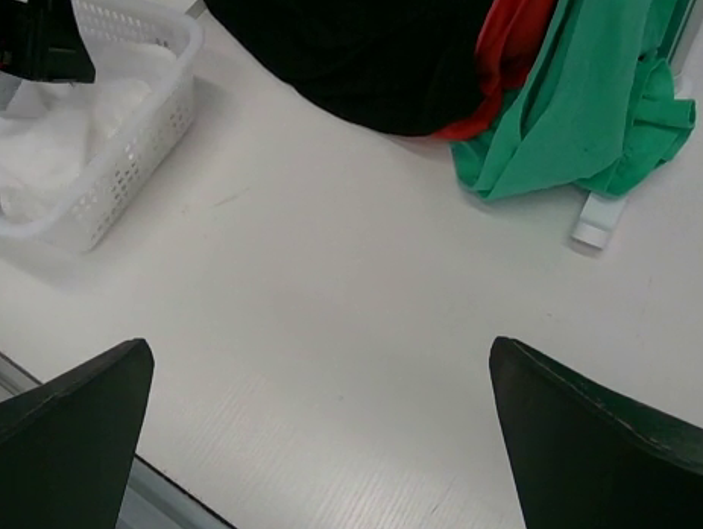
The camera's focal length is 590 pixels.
From the look of it, the point at x=151, y=46 is 592mm from the camera.
From the look of it, the point at x=515, y=31 is 436mm from the camera.
From the look of it, the point at x=219, y=347 is 503mm from the camera.
From the look of it, the point at x=668, y=456 is 78mm from the camera.
From the look of it, the point at x=228, y=87 is 651mm from the camera.
